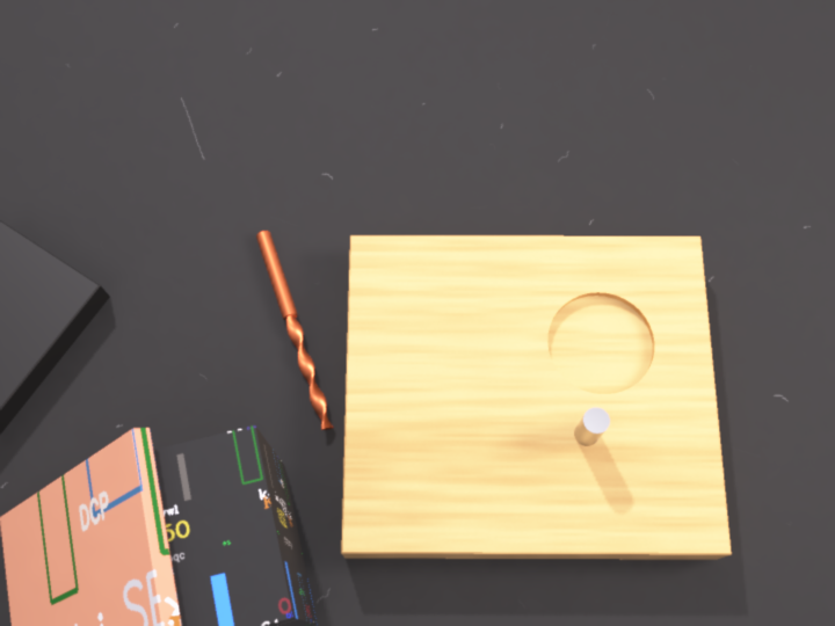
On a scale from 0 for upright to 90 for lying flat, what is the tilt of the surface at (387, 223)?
approx. 90°

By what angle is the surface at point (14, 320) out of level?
approx. 0°

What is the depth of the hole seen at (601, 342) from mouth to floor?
approx. 0.3cm

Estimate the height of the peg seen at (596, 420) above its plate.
approx. 2.0cm

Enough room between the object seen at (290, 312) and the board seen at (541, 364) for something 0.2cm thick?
yes

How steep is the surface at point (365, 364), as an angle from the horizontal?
approx. 0°

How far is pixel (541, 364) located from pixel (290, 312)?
approx. 9.0cm

